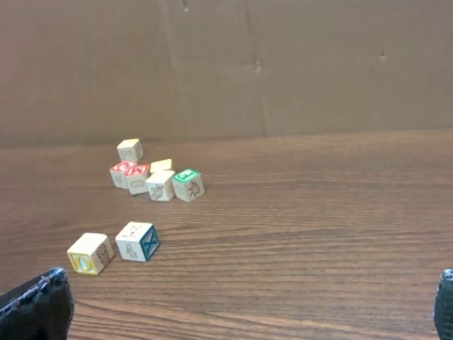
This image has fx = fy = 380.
Hey, the place where the cube @ x=188, y=180 is: how would the block @ x=90, y=252 have to move to get there, in the camera's left/right, up/down and forward/back?
A) left by 85 mm; down by 66 mm; forward by 104 mm
B) right by 85 mm; down by 66 mm; forward by 104 mm
C) left by 85 mm; up by 66 mm; forward by 104 mm
D) right by 85 mm; up by 66 mm; forward by 104 mm
D
Would the robot find the block @ x=90, y=252 too wide for its fingers, which open to 120 mm?
A) No
B) Yes
A
Is the width of the cube @ x=188, y=180 larger than 20 mm?
A) No
B) Yes
B
